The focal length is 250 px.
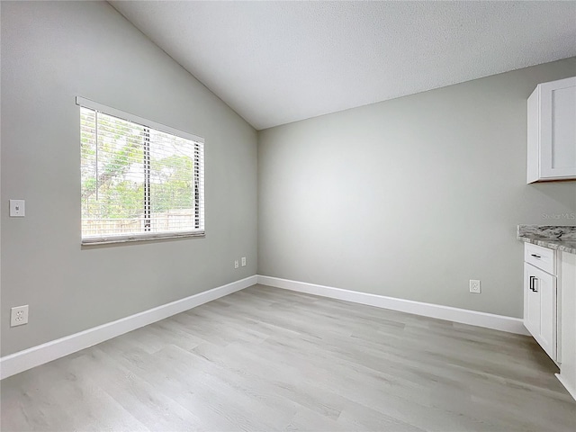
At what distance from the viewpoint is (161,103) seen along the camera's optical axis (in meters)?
2.69

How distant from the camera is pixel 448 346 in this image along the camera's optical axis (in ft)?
6.95

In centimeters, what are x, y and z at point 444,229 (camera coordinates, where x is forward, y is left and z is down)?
(267, -164, 15)

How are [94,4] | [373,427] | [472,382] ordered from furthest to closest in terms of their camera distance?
1. [94,4]
2. [472,382]
3. [373,427]

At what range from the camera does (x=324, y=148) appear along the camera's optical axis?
11.3ft

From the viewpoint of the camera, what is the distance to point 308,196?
359cm

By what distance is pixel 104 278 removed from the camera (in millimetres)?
2248

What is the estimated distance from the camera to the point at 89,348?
6.84ft

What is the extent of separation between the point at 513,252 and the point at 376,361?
1.68m

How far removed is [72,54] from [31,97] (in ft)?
1.67

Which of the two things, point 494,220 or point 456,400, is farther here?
point 494,220

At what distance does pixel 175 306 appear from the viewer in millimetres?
2809

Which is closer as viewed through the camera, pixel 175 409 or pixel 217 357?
pixel 175 409

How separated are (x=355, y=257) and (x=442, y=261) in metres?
0.95

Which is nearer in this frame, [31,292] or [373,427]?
[373,427]

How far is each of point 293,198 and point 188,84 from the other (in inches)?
76.7

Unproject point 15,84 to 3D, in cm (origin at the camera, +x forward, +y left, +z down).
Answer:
(177, 191, -92)

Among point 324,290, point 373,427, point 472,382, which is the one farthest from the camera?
point 324,290

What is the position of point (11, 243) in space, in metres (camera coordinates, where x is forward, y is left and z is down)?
(1.75, 1.91, 0.19)

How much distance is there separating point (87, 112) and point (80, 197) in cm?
72

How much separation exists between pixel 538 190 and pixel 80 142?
3.97 m

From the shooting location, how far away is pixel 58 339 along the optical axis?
1965 mm

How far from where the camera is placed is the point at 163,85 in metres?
2.71
